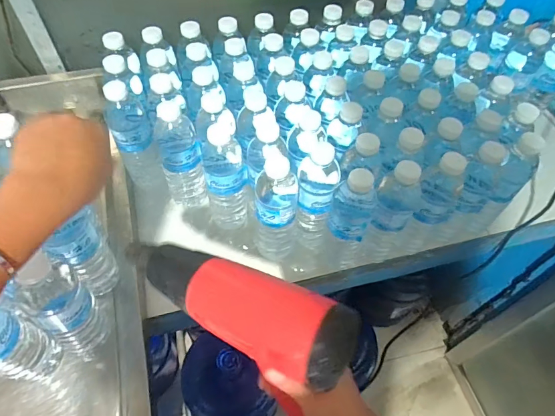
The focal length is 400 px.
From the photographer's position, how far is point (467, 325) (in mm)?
1258

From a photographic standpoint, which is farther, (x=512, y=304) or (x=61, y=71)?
(x=512, y=304)

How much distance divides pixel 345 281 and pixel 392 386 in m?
0.849

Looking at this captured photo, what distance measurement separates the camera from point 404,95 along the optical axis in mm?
633

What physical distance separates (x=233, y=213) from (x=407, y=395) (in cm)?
98.6

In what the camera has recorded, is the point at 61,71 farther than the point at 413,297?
No

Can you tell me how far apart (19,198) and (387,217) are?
1.372 feet

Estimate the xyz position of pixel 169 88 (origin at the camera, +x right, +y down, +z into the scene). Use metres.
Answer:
(-0.161, -0.178, 0.592)

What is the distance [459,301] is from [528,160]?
853mm

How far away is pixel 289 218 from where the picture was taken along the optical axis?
55.2 cm

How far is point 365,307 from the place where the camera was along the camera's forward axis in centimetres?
134.0

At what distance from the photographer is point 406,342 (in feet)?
4.489

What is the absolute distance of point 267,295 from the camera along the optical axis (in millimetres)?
348

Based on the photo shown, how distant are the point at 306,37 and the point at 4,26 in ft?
1.628

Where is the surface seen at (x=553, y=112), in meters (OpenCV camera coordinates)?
(0.586, -0.202, 0.844)

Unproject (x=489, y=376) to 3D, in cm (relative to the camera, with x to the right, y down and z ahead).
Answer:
(69.1, 55.0, 129.4)

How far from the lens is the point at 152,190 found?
710 millimetres

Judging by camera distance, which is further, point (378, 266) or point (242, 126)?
point (378, 266)

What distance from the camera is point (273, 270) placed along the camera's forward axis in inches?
25.16

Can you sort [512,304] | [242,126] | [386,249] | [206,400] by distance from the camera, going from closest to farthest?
1. [242,126]
2. [386,249]
3. [206,400]
4. [512,304]

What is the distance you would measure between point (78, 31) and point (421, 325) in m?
1.315

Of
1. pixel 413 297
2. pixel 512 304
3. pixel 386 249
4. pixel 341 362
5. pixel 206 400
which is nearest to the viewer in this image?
pixel 341 362

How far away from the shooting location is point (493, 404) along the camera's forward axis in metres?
1.258
